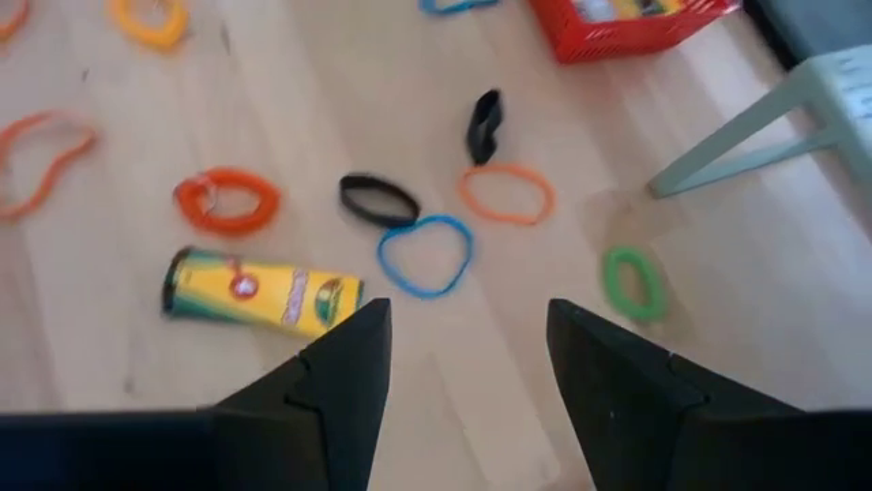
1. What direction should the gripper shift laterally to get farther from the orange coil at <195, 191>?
Right.
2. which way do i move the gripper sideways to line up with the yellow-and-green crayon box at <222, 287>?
Left.
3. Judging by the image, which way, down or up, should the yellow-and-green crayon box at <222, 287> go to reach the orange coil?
Up.
